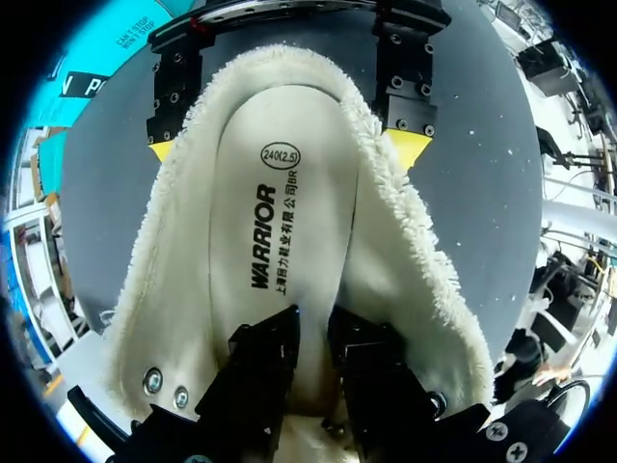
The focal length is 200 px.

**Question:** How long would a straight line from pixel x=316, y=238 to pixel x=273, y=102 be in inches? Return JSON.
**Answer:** {"answer_in": 2.6}

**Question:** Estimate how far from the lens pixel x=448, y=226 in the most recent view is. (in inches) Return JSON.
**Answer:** {"answer_in": 4.2}

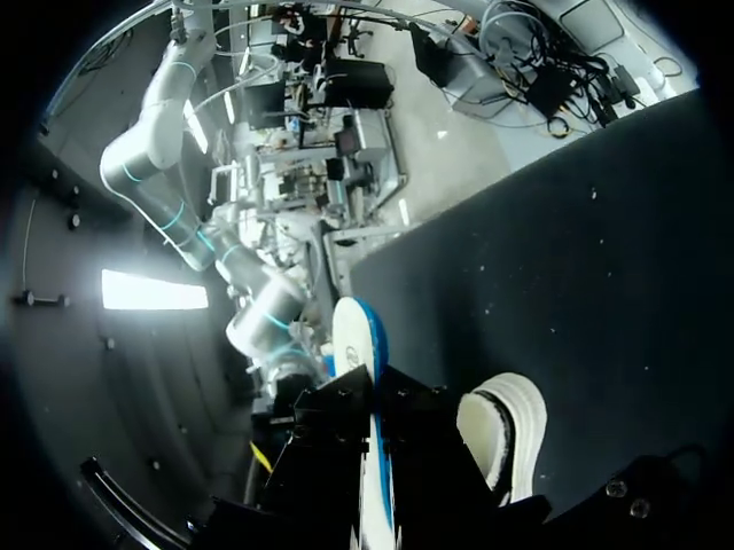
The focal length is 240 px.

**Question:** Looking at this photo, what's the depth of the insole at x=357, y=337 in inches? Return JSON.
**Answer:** {"answer_in": 4.6}

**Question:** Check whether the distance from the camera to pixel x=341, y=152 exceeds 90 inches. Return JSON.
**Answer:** {"answer": false}

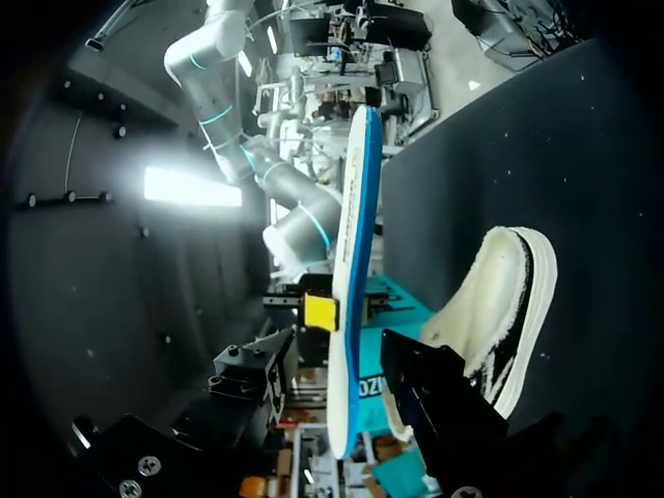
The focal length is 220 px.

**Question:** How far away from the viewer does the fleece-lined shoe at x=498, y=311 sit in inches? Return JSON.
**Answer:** {"answer_in": 5.7}

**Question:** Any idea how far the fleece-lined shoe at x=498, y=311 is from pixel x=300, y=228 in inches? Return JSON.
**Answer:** {"answer_in": 13.0}

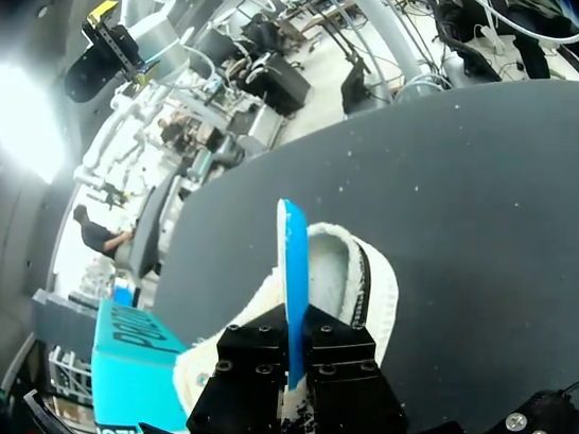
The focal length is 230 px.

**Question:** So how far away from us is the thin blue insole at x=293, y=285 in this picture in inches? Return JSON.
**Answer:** {"answer_in": 4.0}

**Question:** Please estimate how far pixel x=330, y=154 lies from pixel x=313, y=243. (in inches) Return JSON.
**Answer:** {"answer_in": 5.4}

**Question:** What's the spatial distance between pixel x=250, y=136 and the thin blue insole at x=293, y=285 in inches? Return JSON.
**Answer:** {"answer_in": 73.6}

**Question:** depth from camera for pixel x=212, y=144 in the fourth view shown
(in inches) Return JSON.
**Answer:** {"answer_in": 88.8}

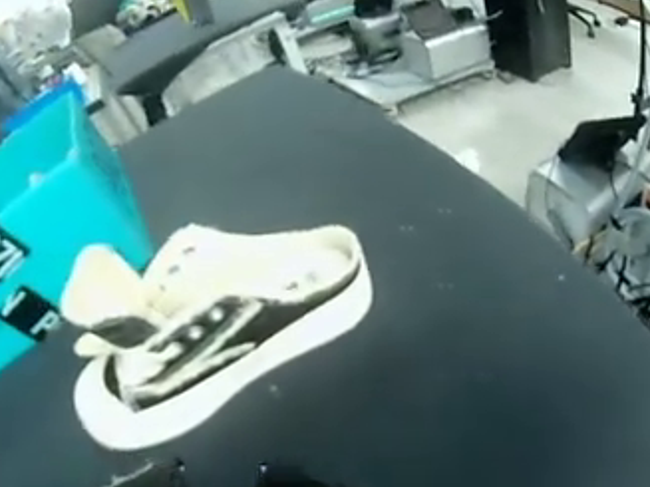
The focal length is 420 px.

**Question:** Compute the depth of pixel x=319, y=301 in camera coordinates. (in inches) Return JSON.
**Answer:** {"answer_in": 11.6}

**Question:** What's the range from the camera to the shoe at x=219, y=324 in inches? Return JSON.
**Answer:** {"answer_in": 10.0}

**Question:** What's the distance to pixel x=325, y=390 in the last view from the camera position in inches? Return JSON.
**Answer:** {"answer_in": 11.5}

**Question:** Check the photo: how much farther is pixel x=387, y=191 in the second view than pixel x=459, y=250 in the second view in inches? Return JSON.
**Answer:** {"answer_in": 64.5}

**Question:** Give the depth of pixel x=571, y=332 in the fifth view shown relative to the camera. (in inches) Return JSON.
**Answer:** {"answer_in": 10.8}

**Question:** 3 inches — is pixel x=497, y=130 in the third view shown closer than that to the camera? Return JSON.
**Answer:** {"answer": false}

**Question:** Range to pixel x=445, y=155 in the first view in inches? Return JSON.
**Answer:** {"answer_in": 3.9}

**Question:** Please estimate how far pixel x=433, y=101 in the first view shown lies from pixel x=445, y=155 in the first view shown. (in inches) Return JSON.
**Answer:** {"answer_in": 1.4}

